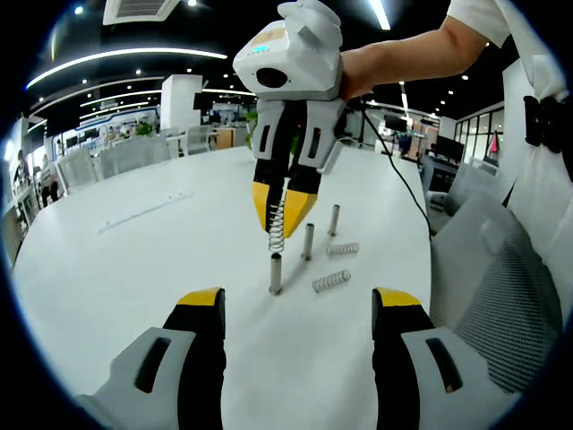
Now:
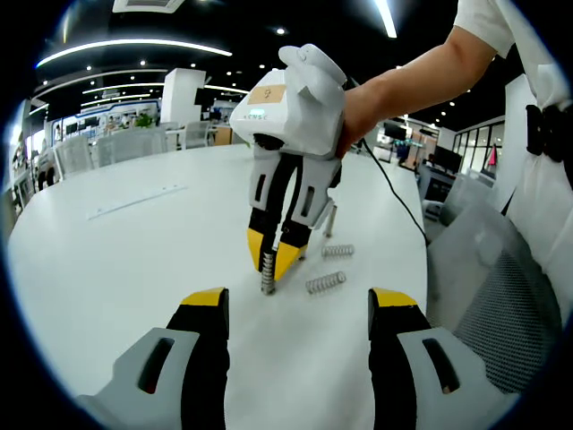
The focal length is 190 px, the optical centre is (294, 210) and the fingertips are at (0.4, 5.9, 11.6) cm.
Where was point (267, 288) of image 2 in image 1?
[274, 288]
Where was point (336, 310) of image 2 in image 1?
[342, 308]
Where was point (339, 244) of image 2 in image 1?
[344, 242]
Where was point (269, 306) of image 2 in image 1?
[276, 307]
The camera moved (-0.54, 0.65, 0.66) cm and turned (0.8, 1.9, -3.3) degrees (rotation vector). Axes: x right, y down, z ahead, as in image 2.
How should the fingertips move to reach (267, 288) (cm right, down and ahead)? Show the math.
Match in image 1: (274, 288)
Lens distortion: small
With the camera's turn undone = (274, 288) rotated by (-0.8, -1.9, 3.3) degrees = (263, 290)
Parallax in x = 263 − 267 = -4 px, too small to triangulate
Depth by eye ≈ 19.8 cm
Right of the camera ≈ -3.1 cm
Down from the camera ≈ 8.7 cm
From the fingertips = (right, down, depth) − fingertips = (-3.1, 8.7, 19.8) − (0.4, 5.9, 11.6) = (-3.5, 2.8, 8.2) cm
Is that point where the fingertips would close? no
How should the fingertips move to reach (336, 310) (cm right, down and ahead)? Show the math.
Match in image 1: (342, 308)
Lens distortion: too large to triangulate
Depth by eye ≈ 19.2 cm
Right of the camera ≈ 4.8 cm
Down from the camera ≈ 11.6 cm
From the fingertips = (right, down, depth) − fingertips = (4.8, 11.6, 19.2) − (0.4, 5.9, 11.6) = (4.4, 5.7, 7.6) cm
Is that point where the fingertips would close? no
